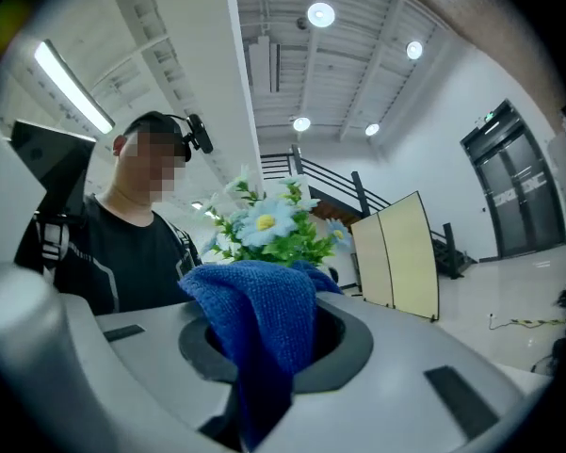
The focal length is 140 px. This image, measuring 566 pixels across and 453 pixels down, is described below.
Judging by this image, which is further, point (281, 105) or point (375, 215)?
point (281, 105)

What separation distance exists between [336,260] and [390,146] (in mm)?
5048

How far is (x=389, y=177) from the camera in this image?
493.3 cm

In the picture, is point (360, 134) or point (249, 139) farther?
point (360, 134)

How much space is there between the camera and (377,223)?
240.6cm

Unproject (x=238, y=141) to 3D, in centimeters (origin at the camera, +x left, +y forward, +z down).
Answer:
(49.3, 139.4, -94.7)

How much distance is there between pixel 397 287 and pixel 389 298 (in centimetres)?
31.7

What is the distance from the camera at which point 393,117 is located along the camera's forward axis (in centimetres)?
377.2

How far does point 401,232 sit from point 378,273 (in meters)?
1.03

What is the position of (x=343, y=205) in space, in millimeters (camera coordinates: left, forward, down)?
(-1557, 3493, -524)

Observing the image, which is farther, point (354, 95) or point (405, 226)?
point (354, 95)

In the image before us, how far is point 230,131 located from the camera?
1.23 m

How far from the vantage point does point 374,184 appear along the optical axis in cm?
482.5

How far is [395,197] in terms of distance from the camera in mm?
4701

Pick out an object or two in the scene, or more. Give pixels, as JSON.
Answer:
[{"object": "blue cloth", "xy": [259, 326]}]

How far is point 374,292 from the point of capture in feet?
8.42

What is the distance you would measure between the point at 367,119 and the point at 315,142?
2.44m

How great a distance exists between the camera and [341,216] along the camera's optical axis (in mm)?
3876
